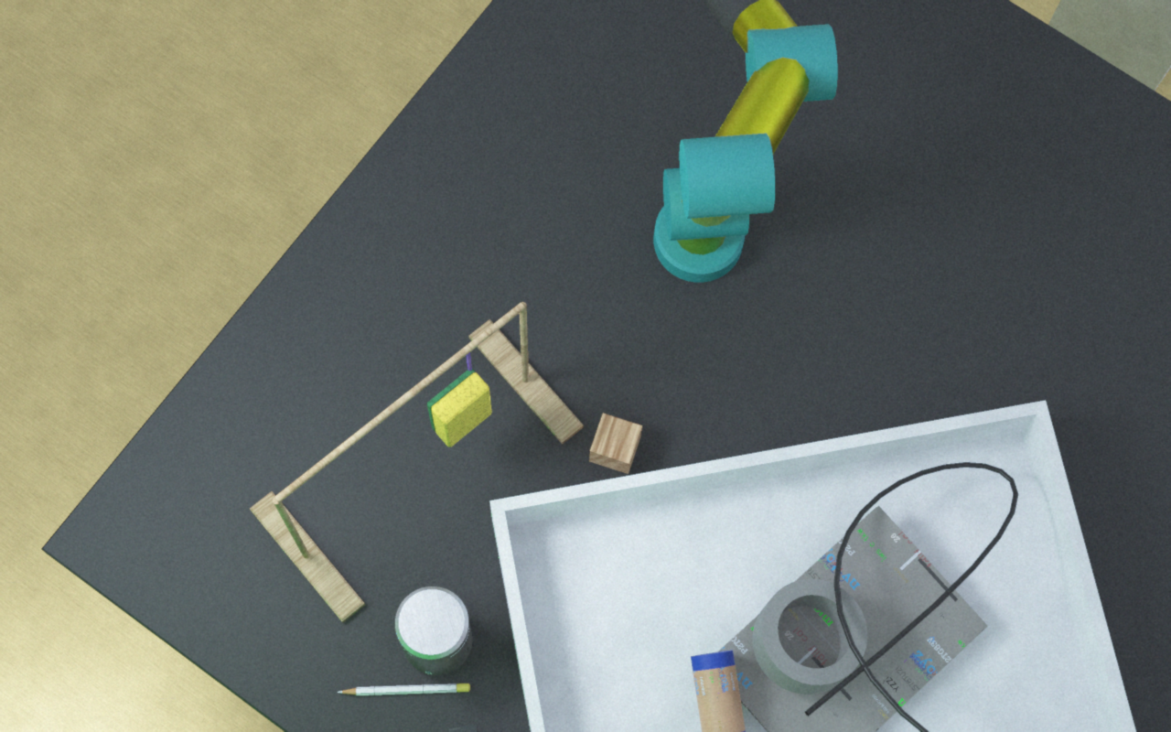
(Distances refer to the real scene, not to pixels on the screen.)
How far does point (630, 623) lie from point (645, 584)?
0.04 metres

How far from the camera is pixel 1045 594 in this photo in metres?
2.10

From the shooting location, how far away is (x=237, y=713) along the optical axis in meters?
2.74

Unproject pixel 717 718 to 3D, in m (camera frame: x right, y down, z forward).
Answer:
(0.134, 0.356, 1.989)

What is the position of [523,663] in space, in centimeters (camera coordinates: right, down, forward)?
(-6.3, 30.3, 200.0)

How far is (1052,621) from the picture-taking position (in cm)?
209.5

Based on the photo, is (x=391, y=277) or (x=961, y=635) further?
(x=391, y=277)

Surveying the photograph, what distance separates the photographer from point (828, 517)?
2.13 metres

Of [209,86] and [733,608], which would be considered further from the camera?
[209,86]

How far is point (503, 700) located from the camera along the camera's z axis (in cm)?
206.3

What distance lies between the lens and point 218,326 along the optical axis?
2.92 metres

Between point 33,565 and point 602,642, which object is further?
point 33,565

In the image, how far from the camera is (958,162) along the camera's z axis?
88.99 inches

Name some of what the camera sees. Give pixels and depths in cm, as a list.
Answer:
- can [434,630]: 197.3 cm

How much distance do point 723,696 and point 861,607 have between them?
0.606 feet

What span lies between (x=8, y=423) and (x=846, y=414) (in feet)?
4.35

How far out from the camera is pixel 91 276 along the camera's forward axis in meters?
2.94

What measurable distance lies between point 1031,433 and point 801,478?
251 millimetres
